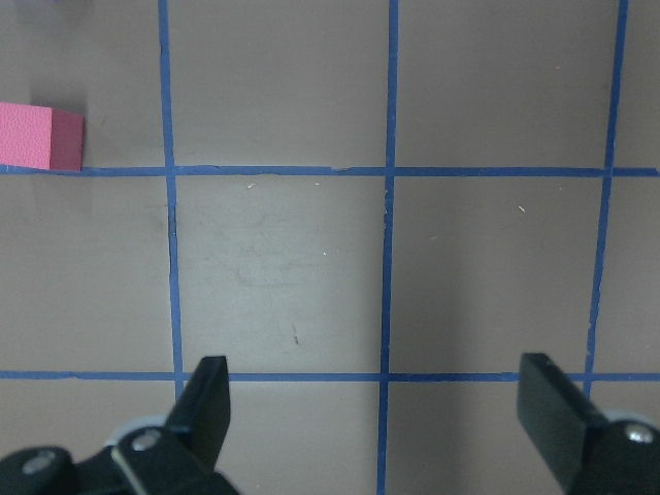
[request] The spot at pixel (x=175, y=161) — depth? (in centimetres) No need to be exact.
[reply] ~52 cm
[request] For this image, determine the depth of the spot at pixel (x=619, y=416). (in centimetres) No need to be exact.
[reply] ~57 cm
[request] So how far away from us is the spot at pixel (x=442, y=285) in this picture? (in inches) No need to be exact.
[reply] ~22 in
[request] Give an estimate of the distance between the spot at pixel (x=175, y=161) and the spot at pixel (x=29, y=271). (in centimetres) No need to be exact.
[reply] ~21 cm
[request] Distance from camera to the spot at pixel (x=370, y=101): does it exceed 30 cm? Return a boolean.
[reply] true
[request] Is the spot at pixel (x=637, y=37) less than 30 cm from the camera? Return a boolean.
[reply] false
